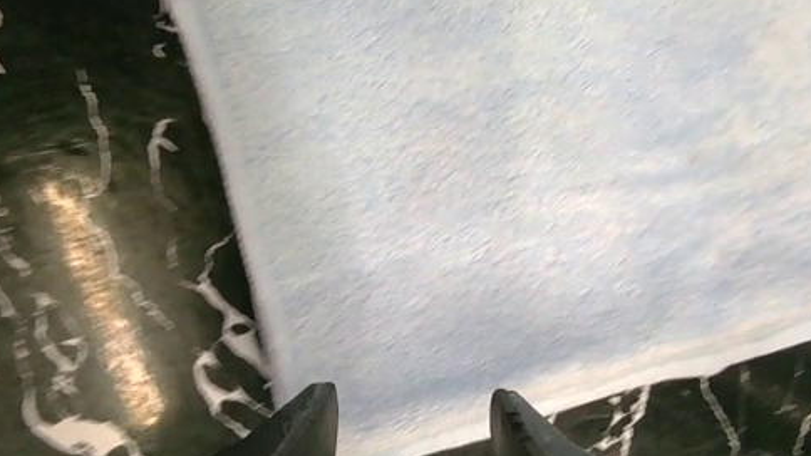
Does aligning the hand with the towel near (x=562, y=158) involve moving right?
Yes

By how much should the gripper move forward to bring its tips level with the towel in millimetres? A rough figure will do. Tell me briefly.
110 millimetres from the fingertips.

